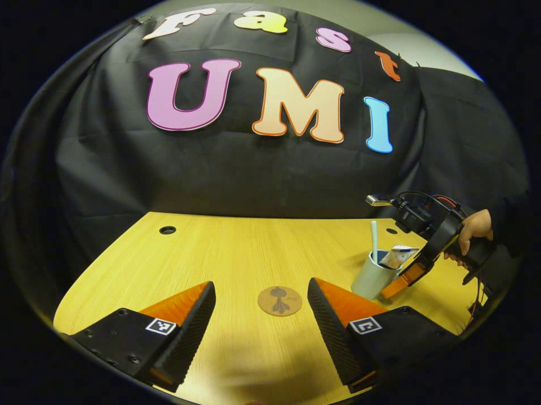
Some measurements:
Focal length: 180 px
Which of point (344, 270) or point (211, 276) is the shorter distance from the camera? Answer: Point (211, 276).
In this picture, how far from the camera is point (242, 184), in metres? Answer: 0.600 m.
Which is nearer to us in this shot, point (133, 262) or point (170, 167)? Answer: Point (133, 262).
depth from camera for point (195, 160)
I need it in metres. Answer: 0.523 m.
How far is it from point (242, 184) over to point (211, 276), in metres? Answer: 0.366 m.
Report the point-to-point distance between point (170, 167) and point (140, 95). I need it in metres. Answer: 0.322 m.
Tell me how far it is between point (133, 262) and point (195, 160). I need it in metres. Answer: 0.389 m.
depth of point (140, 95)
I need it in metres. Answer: 0.365 m.
